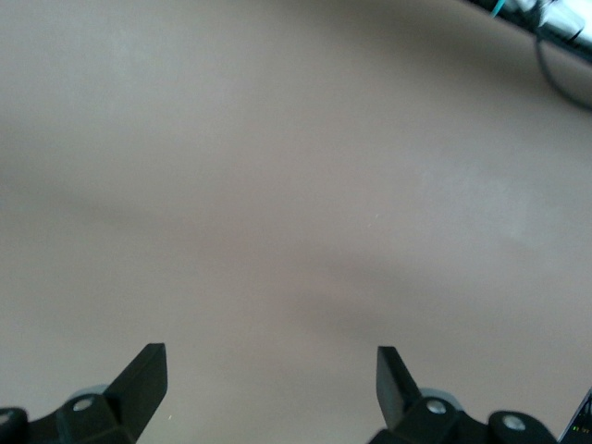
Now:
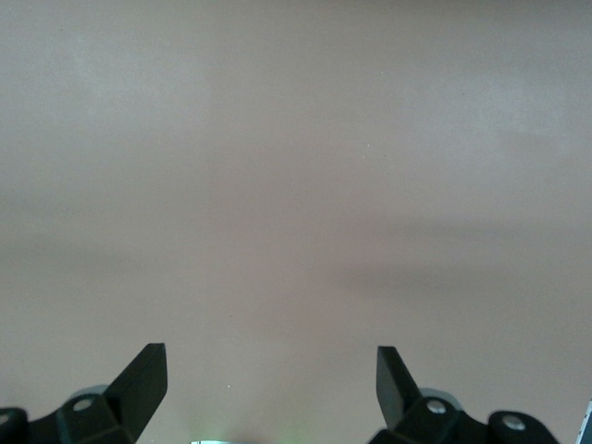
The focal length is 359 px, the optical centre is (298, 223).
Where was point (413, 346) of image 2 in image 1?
[367, 417]
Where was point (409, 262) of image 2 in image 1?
[385, 334]
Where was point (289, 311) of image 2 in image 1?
[255, 354]
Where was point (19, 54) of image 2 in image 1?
[57, 28]
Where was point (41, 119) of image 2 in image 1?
[57, 98]
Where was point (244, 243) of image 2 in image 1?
[230, 276]
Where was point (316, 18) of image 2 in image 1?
[361, 83]
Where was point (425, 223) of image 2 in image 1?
[409, 301]
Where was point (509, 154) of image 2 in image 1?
[501, 256]
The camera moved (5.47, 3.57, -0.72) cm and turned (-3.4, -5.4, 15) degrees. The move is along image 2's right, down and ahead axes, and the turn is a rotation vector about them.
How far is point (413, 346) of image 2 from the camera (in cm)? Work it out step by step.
In image 1: (367, 417)
Lens distortion: small
Corrected for the turn = (367, 417) rotated by (3.4, 5.4, -15) degrees = (446, 367)
Parallax in x = 446 - 413 = 33 px
Pixels from centre = 446 - 298 = 148 px
Depth = (focal length · move right - pixels from centre · move ahead) / parallax = (359 · 5.47 - 148 · (-0.72)) / 33 = (1963.73 - (-106.56)) / 33 = 2070.29 / 33 = 62.7 cm
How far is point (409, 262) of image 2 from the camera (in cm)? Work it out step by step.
In image 1: (385, 334)
Lens distortion: small
Corrected for the turn = (385, 334) rotated by (3.4, 5.4, -15) degrees = (444, 283)
Parallax in x = 444 - 409 = 35 px
Pixels from centre = 444 - 298 = 146 px
Depth = (focal length · move right - pixels from centre · move ahead) / parallax = (359 · 5.47 - 146 · (-0.72)) / 35 = (1963.73 - (-105.12)) / 35 = 2068.85 / 35 = 59.1 cm
